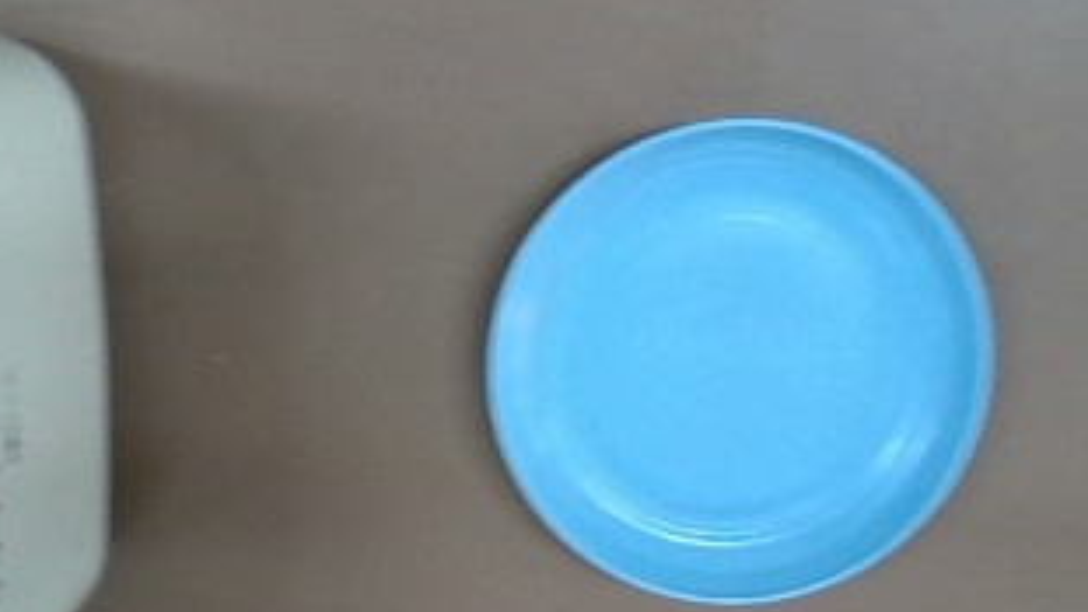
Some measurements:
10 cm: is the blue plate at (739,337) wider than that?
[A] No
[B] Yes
[B]
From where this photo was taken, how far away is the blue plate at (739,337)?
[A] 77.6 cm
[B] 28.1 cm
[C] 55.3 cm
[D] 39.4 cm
[C]
